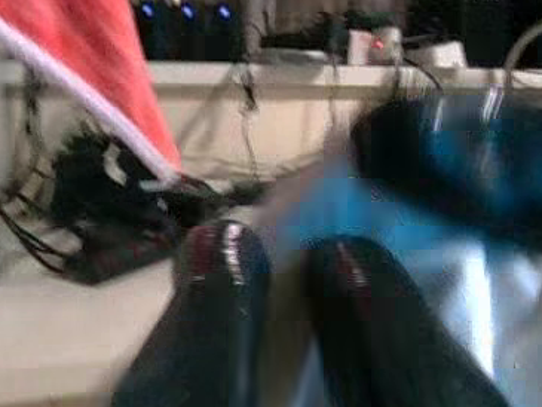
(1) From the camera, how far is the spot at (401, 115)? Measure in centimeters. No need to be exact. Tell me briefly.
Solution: 11 centimetres, roughly.
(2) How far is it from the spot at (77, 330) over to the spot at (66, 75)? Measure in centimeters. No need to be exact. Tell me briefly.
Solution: That's roughly 33 centimetres.
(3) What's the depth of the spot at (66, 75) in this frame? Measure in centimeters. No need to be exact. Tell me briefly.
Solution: Its depth is about 28 centimetres.
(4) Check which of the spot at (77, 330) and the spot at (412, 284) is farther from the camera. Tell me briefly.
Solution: The spot at (77, 330), I'd say.
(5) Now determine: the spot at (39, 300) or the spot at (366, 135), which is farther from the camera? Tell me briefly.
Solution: The spot at (39, 300) is the more distant one.
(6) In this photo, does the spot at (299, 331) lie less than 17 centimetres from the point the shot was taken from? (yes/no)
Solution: Yes
